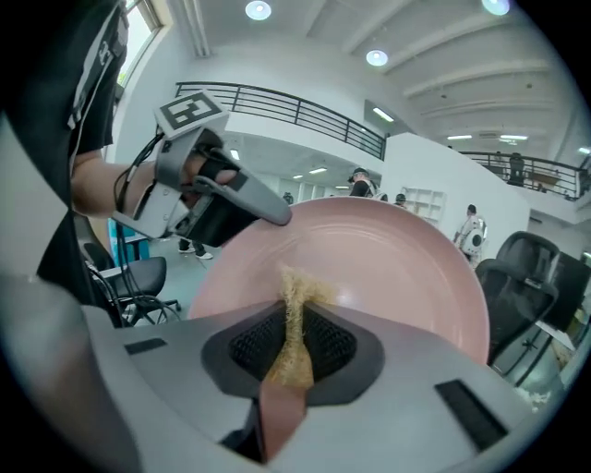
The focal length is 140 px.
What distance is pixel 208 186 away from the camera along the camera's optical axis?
115 mm

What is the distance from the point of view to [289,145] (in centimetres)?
311.8

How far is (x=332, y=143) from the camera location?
10.365ft

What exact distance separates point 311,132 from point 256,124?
131.8 centimetres

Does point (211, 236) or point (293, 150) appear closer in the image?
point (211, 236)

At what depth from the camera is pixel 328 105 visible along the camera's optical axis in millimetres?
2962

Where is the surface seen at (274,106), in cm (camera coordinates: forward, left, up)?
(261.9, 48.7, 299.2)

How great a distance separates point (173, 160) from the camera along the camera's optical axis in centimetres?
8.6

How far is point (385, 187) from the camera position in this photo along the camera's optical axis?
141.52 inches

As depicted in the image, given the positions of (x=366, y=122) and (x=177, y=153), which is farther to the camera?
(x=366, y=122)

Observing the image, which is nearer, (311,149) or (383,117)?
(311,149)

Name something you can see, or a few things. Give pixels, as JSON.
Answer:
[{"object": "sponge", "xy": [295, 299]}]

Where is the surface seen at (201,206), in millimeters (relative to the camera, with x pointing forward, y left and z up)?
(134, 102, 28)

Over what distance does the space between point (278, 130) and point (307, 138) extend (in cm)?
70.4

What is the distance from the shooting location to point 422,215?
2.604m

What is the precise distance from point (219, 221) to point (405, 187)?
416.2 cm

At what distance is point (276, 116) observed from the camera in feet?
8.893

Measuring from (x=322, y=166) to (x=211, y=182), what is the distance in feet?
16.424
